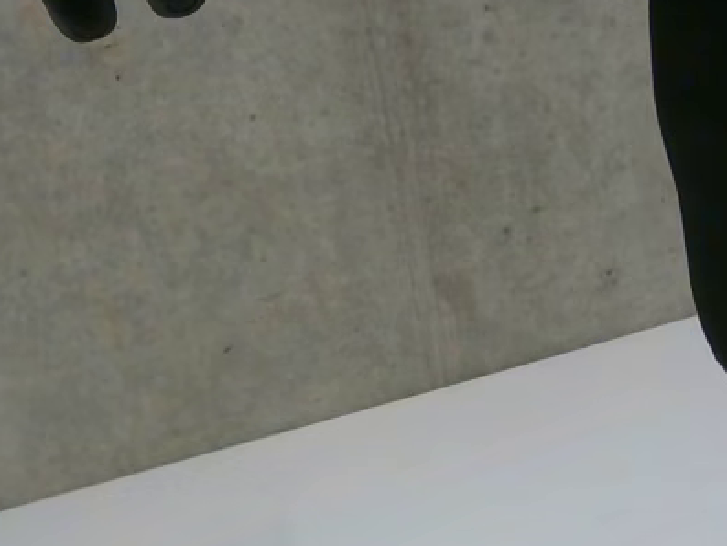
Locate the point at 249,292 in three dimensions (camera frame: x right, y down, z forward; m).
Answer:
(-0.111, 0.018, 0.716)

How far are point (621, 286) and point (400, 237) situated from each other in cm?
26.8

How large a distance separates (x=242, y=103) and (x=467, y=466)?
0.387 m

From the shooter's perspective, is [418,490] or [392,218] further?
[392,218]

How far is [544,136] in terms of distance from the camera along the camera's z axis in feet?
2.435

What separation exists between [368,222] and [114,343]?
271 mm

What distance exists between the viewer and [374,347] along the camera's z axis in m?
0.756

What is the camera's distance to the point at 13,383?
69.1 centimetres

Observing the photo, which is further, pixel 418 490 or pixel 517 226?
pixel 517 226

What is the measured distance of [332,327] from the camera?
0.742 m

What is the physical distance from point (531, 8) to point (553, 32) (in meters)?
0.034

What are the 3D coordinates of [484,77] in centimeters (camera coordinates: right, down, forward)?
(12.3, -19.8, 71.5)

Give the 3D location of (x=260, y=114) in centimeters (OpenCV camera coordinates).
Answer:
(-9.7, -15.0, 67.9)

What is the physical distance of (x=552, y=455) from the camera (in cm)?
61.3

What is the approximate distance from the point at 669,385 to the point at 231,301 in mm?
434

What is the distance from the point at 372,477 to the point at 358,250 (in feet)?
0.729

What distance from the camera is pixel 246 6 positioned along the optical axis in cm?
65.4

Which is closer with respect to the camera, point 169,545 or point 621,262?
point 169,545

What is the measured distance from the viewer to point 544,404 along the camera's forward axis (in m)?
0.698

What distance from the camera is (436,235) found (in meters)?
0.743

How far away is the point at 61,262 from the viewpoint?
0.674 m
